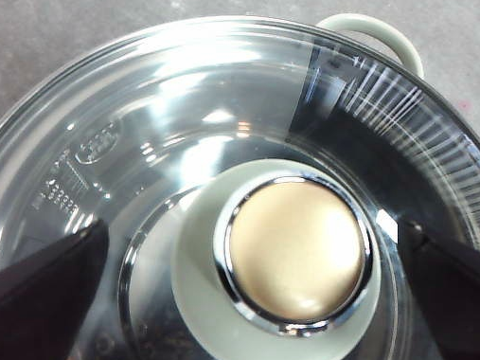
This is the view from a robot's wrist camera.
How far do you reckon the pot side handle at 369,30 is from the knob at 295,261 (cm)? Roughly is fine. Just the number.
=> 17
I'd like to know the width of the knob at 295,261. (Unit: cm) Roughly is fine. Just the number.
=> 4
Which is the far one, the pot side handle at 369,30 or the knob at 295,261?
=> pot side handle
